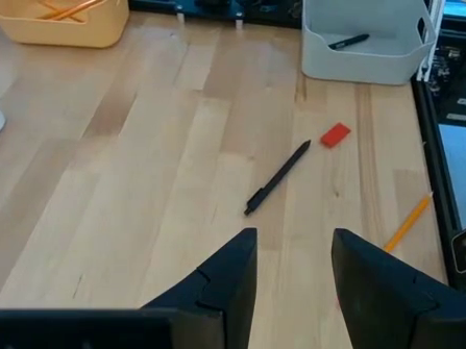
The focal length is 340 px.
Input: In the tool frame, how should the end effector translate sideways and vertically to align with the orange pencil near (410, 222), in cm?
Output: right: 16.7 and down: 12.1
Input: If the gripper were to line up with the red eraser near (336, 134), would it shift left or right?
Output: right
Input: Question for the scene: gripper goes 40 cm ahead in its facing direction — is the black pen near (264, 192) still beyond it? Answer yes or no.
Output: no
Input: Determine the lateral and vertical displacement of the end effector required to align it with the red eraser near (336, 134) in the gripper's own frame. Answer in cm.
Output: right: 9.1 and down: 3.4
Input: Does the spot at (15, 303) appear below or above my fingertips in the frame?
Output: below
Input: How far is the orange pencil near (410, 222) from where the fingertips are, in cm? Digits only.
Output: 34.5
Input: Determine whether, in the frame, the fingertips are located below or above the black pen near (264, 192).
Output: below
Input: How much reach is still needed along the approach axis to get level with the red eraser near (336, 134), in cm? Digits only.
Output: 38.3
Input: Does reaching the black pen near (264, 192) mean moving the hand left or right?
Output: left
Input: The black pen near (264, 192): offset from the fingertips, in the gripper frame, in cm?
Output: left: 1.1, down: 9.0 and forward: 29.8
